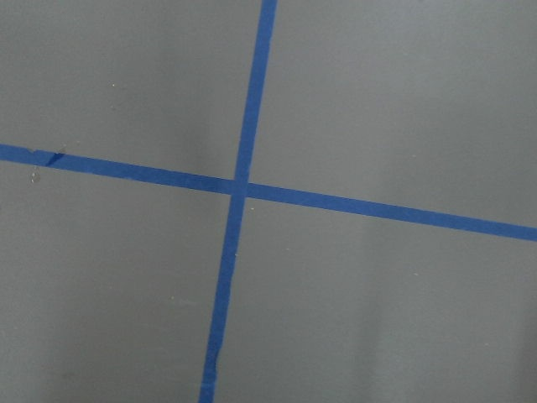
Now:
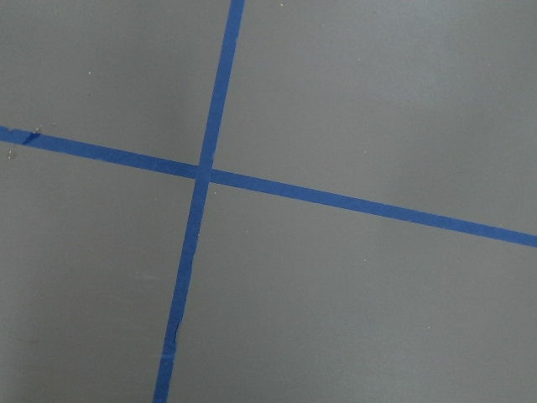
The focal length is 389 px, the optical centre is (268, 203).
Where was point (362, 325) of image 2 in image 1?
[414, 344]
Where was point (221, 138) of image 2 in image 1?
[256, 149]
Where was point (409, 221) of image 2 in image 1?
[464, 230]
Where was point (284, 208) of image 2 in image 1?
[327, 222]
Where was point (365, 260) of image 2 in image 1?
[416, 275]
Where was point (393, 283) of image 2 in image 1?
[447, 298]
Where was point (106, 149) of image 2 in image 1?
[134, 166]
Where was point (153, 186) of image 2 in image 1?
[186, 204]
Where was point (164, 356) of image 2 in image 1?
[204, 385]
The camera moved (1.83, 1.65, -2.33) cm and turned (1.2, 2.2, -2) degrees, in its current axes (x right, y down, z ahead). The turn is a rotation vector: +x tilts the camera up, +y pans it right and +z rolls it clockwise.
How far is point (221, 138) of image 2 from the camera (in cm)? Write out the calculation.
In image 1: (256, 149)
Lens distortion: small
With the camera's turn undone = (256, 149) rotated by (-1.2, -2.2, 2) degrees = (243, 157)
Parallax in x = 243 − 221 = 22 px
Pixels from centre = 243 − 268 = -25 px
Depth = (focal length × move right − pixels from centre × move ahead) ÷ parallax = (389 × 1.83 − (-25) × (-2.33)) ÷ 22 = (711.87 − 58.25) ÷ 22 = 653.62 ÷ 22 = 29.7 cm
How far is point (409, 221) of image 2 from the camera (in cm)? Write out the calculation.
In image 1: (464, 230)
Lens distortion: small
With the camera's turn undone = (464, 230) rotated by (-1.2, -2.2, 2) degrees = (445, 244)
Parallax in x = 445 − 409 = 36 px
Pixels from centre = 445 − 268 = 177 px
Depth = (focal length × move right − pixels from centre × move ahead) ÷ parallax = (389 × 1.83 − 177 × (-2.33)) ÷ 36 = (711.87 − (-412.41)) ÷ 36 = 1124.28 ÷ 36 = 31.2 cm
